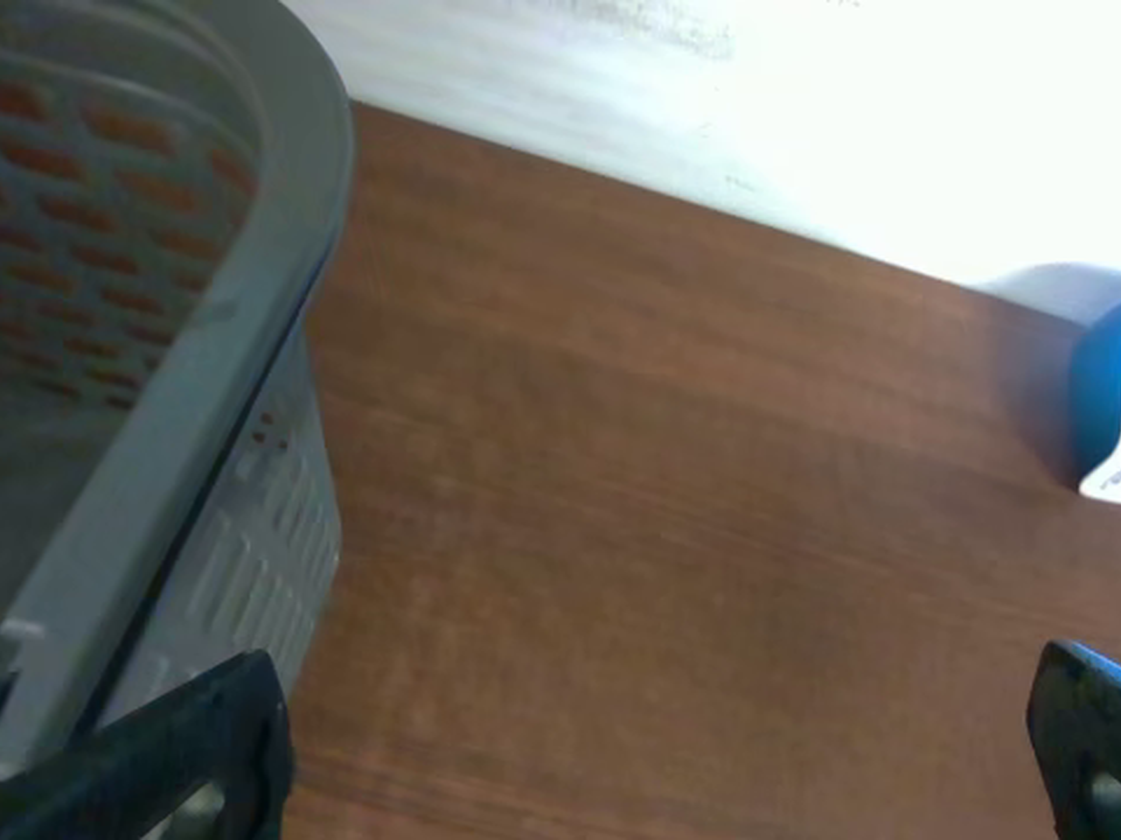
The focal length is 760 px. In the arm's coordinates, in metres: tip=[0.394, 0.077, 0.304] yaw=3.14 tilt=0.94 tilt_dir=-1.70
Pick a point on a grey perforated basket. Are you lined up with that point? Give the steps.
Grey perforated basket: at (134, 143)
Spot straight below the gripper: (549, 780)
Offset right in the picture ≈ -0.146 m
Offset up in the picture ≈ 0.164 m
Picture right, in the arm's axes = (cos(yaw), sin(yaw)) = (cos(3.14), sin(3.14)) = (-1.000, 0.002)
Picture up, in the arm's axes = (-sin(yaw), cos(yaw)) = (-0.002, -1.000)
Move = offset right · picture right + offset up · picture up = -0.146 · (-1.000, 0.002) + 0.164 · (-0.002, -1.000) = (0.146, -0.164) m
Target = tip + move = (0.394, 0.077) + (0.146, -0.164) = (0.540, -0.087) m
Length of the move = √(0.146² + (-0.164)²) = 0.220 m
Lined up (within 0.02 m)? 0.220 ≥ 0.02, so no
